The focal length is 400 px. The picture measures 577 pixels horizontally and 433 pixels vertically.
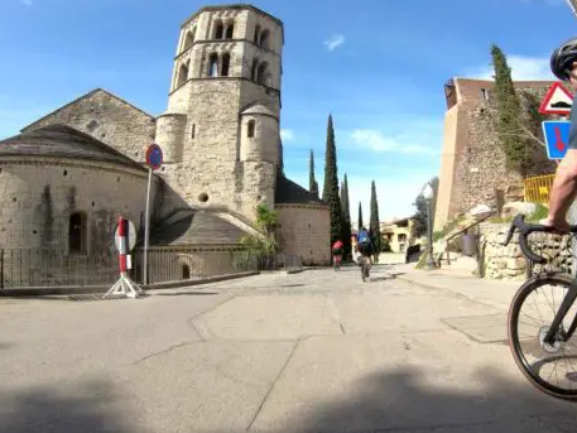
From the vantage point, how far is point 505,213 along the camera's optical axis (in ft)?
40.2

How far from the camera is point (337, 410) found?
2.04 m

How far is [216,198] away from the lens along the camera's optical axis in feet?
93.5

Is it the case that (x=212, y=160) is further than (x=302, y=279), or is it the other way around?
(x=212, y=160)

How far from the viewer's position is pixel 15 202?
20141 mm

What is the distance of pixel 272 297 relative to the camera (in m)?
7.40

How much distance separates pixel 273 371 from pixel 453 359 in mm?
1285

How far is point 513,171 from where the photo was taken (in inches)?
1125

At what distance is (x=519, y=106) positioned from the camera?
28.2 m

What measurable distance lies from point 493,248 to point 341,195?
1691 inches

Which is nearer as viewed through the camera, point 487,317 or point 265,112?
point 487,317

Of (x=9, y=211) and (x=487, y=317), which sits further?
(x=9, y=211)

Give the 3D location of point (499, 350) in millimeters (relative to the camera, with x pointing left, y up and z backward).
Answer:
(-1596, -1013, -2889)

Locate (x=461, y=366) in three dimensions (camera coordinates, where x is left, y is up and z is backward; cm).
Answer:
(-117, -101, -260)

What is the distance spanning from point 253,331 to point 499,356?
2.33 meters

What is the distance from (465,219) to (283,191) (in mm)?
13646

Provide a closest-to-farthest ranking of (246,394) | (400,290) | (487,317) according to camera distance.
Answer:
(246,394) < (487,317) < (400,290)

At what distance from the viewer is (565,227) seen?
6.41ft

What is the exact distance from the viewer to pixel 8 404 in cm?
231

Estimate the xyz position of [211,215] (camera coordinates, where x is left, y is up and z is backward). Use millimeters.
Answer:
(5024, 86, -27172)

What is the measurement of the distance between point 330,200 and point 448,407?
1371 inches

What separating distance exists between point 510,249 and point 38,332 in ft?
26.9

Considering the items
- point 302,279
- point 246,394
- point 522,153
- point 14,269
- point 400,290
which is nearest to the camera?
point 246,394
